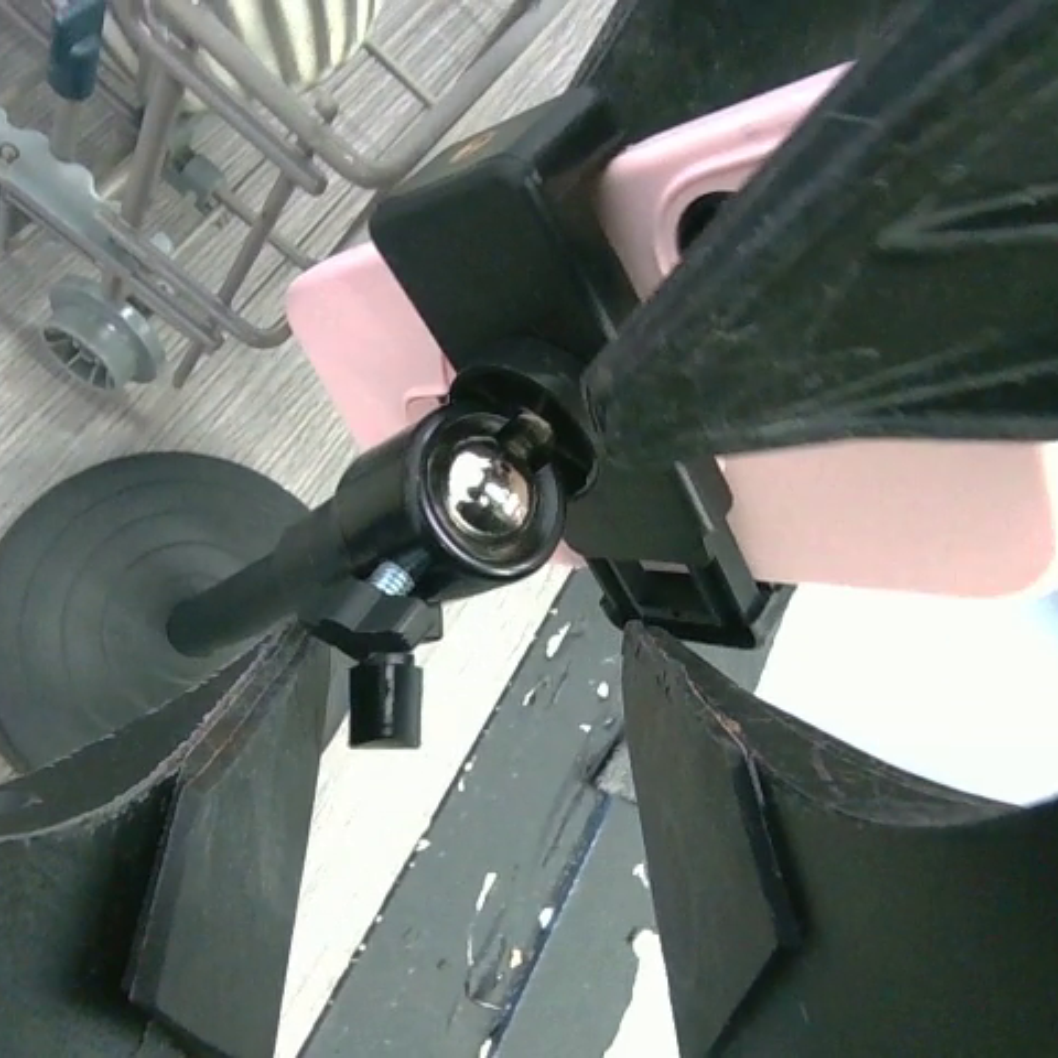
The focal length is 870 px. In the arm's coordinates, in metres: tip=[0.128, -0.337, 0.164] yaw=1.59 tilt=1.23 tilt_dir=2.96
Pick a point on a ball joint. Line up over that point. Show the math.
Ball joint: pixel (492, 497)
Where the gripper would land: (245, 708)
Error right in the picture ≈ -0.017 m (measured parallel to the ground, though from here the point appears right of the landing spot)
Error up in the picture ≈ 0.012 m
Picture right, in the arm's axes = (cos(yaw), sin(yaw)) = (cos(1.59), sin(1.59)) = (-0.019, 1.000)
Picture up, in the arm's axes = (-sin(yaw), cos(yaw)) = (-1.000, -0.019)
Move = error right × picture right + error up × picture up = -0.017 × (-0.019, 1.000) + 0.012 × (-1.000, -0.019) = (-0.012, -0.017) m
Target = tip + move = (0.128, -0.337) + (-0.012, -0.017) = (0.116, -0.354) m
Length of the move = √((-0.012)² + (-0.017)²) = 0.021 m
Lined up already (within 0.02 m)? 0.021 ≥ 0.02, so no
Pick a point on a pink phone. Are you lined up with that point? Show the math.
Pink phone: pixel (911, 530)
Where the gripper would land: (245, 708)
Error right in the picture ≈ 0.028 m
Error up in the picture ≈ 0.006 m
Picture right, in the arm's axes = (cos(yaw), sin(yaw)) = (cos(1.59), sin(1.59)) = (-0.019, 1.000)
Picture up, in the arm's axes = (-sin(yaw), cos(yaw)) = (-1.000, -0.019)
Move = error right × picture right + error up × picture up = 0.028 × (-0.019, 1.000) + 0.006 × (-1.000, -0.019) = (-0.007, 0.028) m
Target = tip + move = (0.128, -0.337) + (-0.007, 0.028) = (0.121, -0.309) m
Length of the move = √((-0.007)² + 0.028²) = 0.029 m
Lined up (within 0.02 m)? 0.029 ≥ 0.02, so no
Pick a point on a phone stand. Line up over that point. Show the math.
Phone stand: pixel (95, 607)
Where the gripper would land: (245, 708)
Error right in the picture ≈ -0.047 m
Error up in the picture ≈ 0.025 m
Picture right, in the arm's axes = (cos(yaw), sin(yaw)) = (cos(1.59), sin(1.59)) = (-0.019, 1.000)
Picture up, in the arm's axes = (-sin(yaw), cos(yaw)) = (-1.000, -0.019)
Move = error right × picture right + error up × picture up = -0.047 × (-0.019, 1.000) + 0.025 × (-1.000, -0.019) = (-0.024, -0.047) m
Target = tip + move = (0.128, -0.337) + (-0.024, -0.047) = (0.104, -0.384) m
Length of the move = √((-0.024)² + (-0.047)²) = 0.053 m
Lined up already (within 0.02 m)? 0.053 ≥ 0.02, so no
